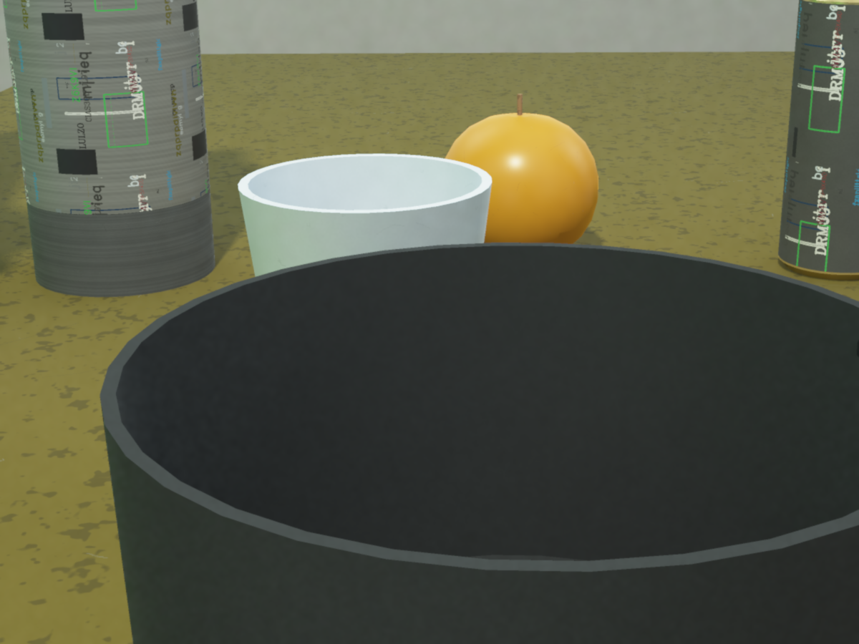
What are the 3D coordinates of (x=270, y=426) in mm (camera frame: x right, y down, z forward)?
(-40, 27, 328)

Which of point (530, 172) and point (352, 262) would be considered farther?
point (530, 172)

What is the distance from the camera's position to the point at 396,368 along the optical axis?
347 millimetres

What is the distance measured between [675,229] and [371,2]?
7.870 feet

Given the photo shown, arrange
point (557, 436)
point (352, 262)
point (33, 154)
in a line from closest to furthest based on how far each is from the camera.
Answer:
point (352, 262) < point (557, 436) < point (33, 154)

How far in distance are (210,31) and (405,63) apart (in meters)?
1.792

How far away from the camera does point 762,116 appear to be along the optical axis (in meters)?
1.015

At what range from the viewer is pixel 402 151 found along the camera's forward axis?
35.77 inches

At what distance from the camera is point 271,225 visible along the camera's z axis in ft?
1.255

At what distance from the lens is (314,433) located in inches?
13.35

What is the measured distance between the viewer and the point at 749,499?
13.10 inches

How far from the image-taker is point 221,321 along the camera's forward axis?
308 mm

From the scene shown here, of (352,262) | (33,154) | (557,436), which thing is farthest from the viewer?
(33,154)

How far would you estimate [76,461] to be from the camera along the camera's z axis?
0.441m

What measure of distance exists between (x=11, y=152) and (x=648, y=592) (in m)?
0.820

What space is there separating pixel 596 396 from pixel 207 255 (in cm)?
32.9

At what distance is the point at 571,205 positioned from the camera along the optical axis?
0.619 meters

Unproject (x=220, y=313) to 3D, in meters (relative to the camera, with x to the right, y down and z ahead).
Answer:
(-0.050, -0.002, 0.307)

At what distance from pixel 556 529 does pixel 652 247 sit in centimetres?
33.6

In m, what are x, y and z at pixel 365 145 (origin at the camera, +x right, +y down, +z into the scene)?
(-0.046, -0.126, 0.928)

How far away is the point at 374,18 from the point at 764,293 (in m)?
2.784

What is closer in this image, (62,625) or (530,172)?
(62,625)
